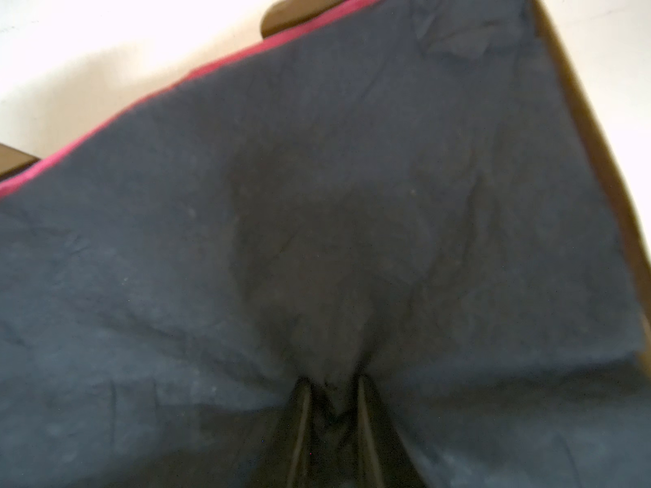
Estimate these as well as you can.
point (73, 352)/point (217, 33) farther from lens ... Point (217, 33).
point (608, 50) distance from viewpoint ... 121 mm.
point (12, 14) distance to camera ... 126 mm.
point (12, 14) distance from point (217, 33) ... 95 mm.
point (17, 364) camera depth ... 94 mm.
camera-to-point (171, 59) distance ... 122 mm.
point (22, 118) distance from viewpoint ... 122 mm.
